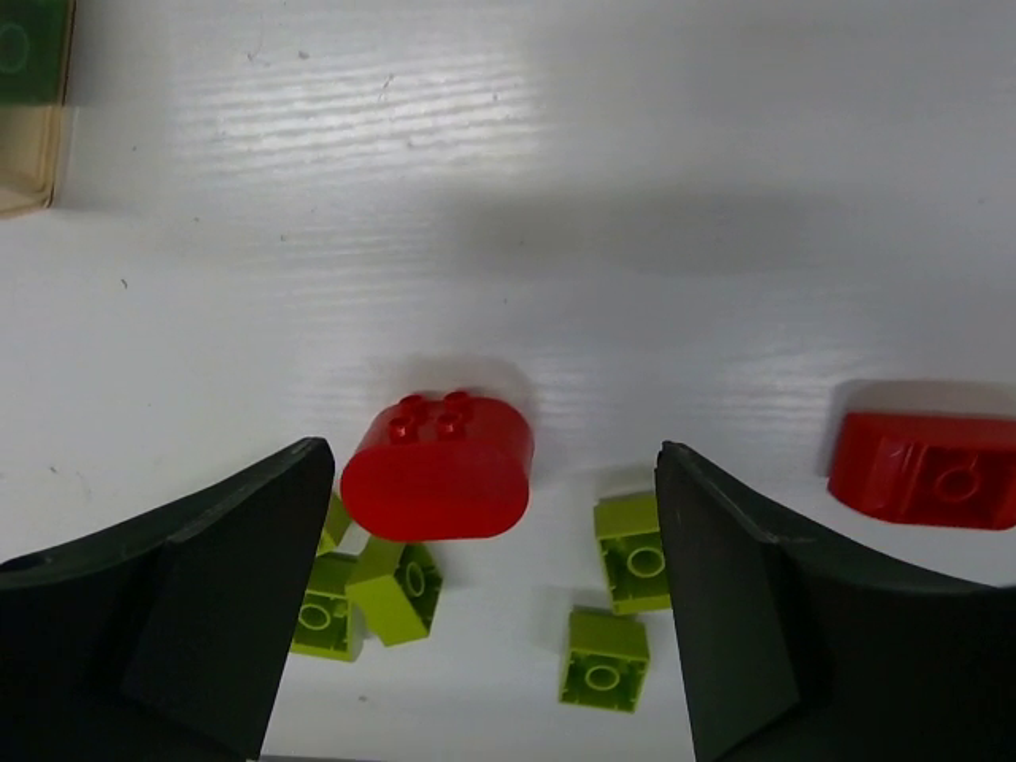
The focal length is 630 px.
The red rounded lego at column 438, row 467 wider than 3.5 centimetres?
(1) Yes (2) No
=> (1)
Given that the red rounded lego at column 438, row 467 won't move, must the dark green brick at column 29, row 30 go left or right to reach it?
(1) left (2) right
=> (2)
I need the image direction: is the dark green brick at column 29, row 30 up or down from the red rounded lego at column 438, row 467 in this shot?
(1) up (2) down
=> (1)
